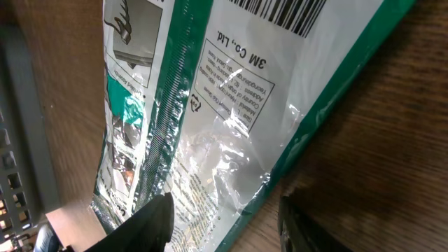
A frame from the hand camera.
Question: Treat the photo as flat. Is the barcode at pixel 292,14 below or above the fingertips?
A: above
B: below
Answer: A

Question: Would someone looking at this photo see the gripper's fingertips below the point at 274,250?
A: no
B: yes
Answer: A

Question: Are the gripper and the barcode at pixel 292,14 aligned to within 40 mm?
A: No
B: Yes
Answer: A

